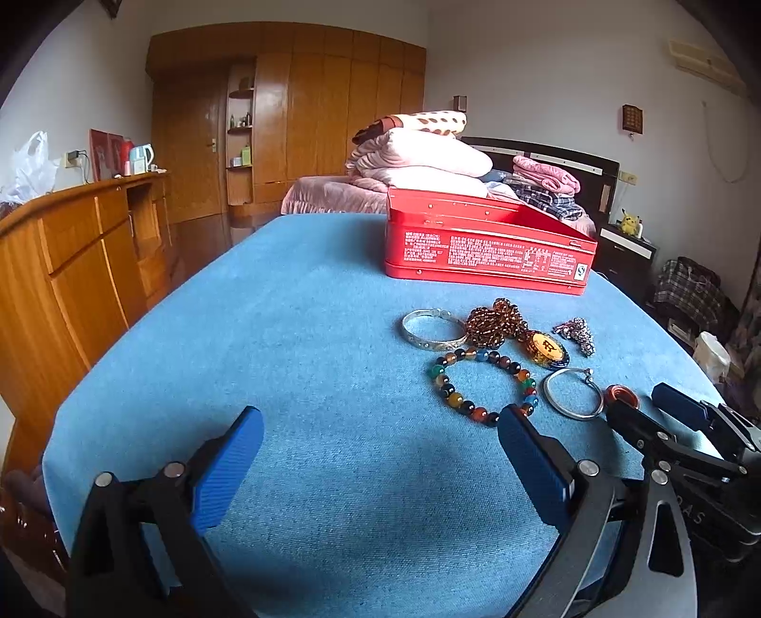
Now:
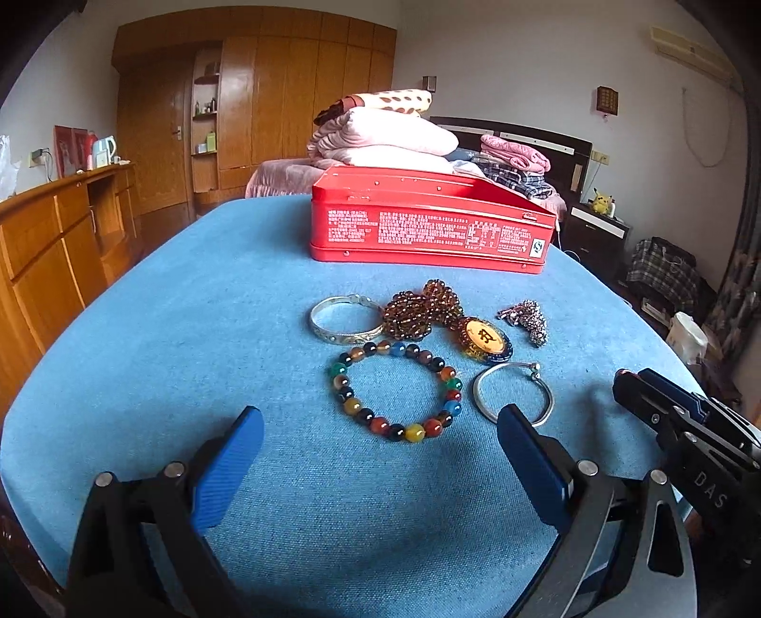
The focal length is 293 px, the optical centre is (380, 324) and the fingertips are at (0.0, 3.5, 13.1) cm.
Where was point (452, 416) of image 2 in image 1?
[532, 407]
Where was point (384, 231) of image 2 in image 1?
[453, 254]
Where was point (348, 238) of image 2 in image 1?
[421, 258]
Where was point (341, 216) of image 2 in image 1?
[416, 237]
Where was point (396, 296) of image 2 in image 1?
[474, 311]
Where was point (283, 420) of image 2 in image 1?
[398, 411]
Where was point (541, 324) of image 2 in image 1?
[589, 338]
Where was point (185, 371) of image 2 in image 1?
[289, 370]
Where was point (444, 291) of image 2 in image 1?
[511, 308]
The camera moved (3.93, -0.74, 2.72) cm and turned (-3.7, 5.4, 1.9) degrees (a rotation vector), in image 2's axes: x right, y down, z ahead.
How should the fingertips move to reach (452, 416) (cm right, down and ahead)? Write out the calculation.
Same point in image 1: (532, 407)
Lens distortion: too large to triangulate
Estimated depth ≈ 12.3 cm
Right of the camera ≈ 3.2 cm
Down from the camera ≈ 4.1 cm
From the fingertips = (right, down, depth) - fingertips = (3.2, 4.1, 12.3) - (0.0, 3.5, 13.1) = (3.2, 0.6, -0.8) cm
Would closing now pinch that exact spot? maybe
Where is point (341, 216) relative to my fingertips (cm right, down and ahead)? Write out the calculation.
Same point in image 1: (416, 237)
Lens distortion: too large to triangulate
Estimated depth ≈ 23.4 cm
Right of the camera ≈ -3.3 cm
Down from the camera ≈ -9.1 cm
From the fingertips = (right, down, depth) - fingertips = (-3.3, -9.1, 23.4) - (0.0, 3.5, 13.1) = (-3.3, -12.6, 10.3) cm
Would closing now pinch that exact spot? no
